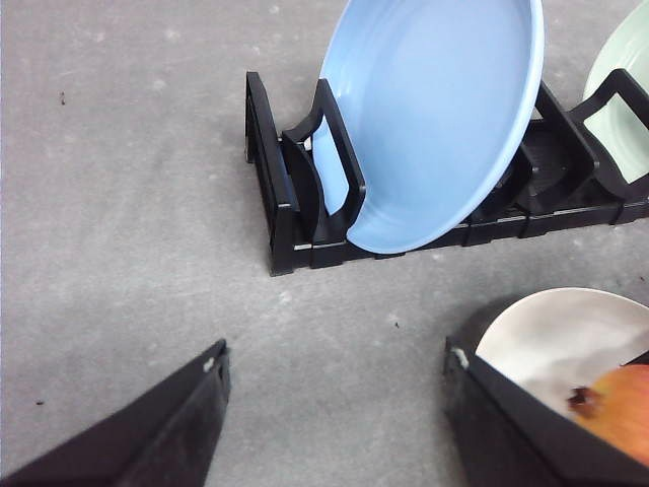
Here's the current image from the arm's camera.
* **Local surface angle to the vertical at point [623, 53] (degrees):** 34°
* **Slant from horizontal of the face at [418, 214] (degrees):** 66°
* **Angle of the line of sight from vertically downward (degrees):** 34°
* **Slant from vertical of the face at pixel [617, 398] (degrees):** 22°
